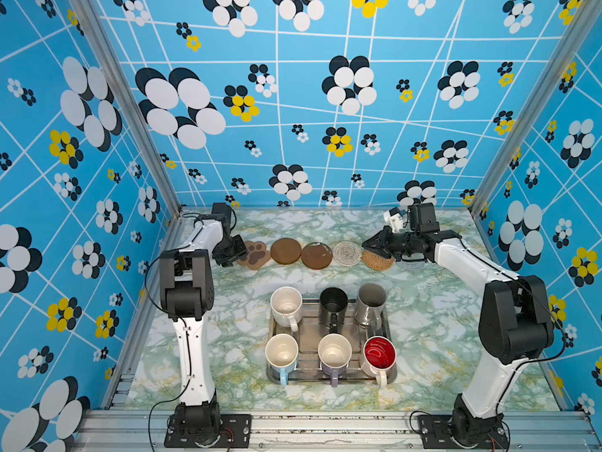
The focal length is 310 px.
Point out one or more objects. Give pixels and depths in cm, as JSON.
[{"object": "white ceramic mug", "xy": [287, 301], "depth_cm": 93.9}, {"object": "rusty brown round coaster", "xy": [315, 255], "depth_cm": 108.5}, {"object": "multicolour woven round coaster", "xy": [346, 253], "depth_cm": 108.4}, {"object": "stainless steel mug", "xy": [371, 297], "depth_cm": 88.0}, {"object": "black metal mug", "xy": [333, 303], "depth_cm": 94.0}]
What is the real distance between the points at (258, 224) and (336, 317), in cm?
49.7
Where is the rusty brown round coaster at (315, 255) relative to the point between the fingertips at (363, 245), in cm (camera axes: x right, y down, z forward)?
-14.0, 4.0, 15.7
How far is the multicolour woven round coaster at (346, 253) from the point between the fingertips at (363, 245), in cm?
16.3
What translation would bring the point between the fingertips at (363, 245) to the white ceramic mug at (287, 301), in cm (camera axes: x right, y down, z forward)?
-22.9, 16.7, 1.1
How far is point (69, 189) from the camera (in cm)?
72.2
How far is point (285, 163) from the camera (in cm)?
112.2
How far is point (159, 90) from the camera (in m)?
0.907
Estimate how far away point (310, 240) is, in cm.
113.3
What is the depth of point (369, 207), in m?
1.285
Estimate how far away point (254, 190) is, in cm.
121.2
